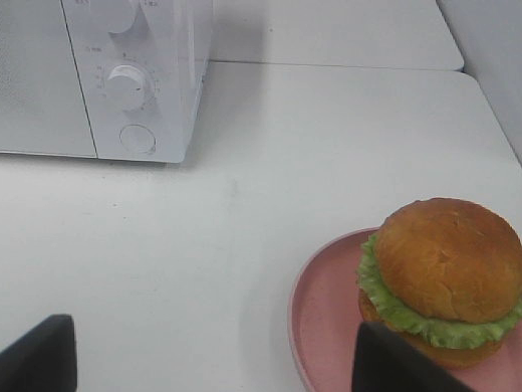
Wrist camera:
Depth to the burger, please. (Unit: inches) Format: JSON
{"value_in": 12.6}
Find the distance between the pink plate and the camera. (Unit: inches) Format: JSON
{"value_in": 16.0}
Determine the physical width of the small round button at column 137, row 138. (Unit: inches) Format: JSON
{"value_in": 1.3}
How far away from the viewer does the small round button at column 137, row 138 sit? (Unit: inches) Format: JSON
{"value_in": 19.6}
